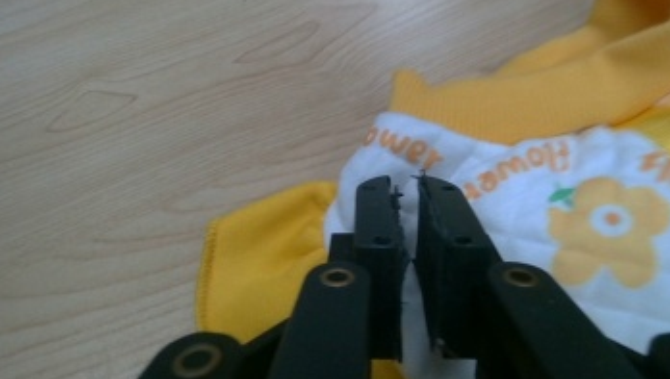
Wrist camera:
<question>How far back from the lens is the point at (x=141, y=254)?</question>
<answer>Roughly 12.7cm from the viewpoint.</answer>
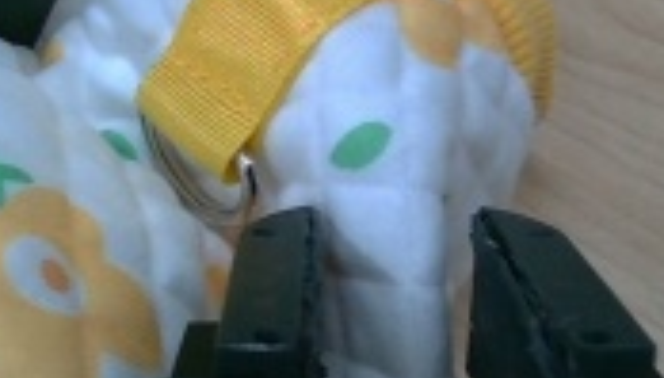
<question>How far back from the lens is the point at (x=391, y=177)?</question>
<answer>Roughly 8.6cm from the viewpoint.</answer>
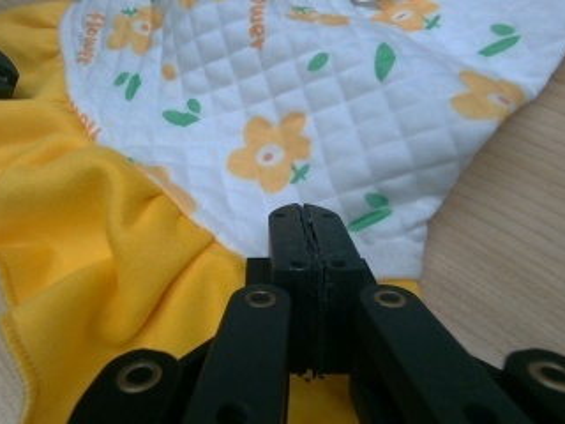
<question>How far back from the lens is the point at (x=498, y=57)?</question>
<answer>Roughly 14.4cm from the viewpoint.</answer>
